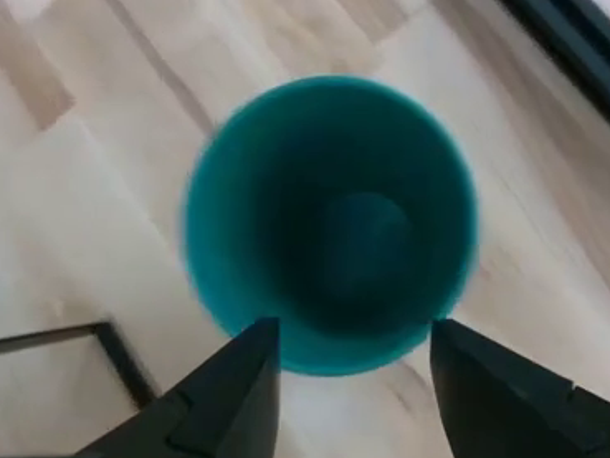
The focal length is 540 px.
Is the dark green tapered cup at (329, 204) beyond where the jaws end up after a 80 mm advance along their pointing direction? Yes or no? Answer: yes
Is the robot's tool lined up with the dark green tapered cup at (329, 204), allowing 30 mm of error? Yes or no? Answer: yes
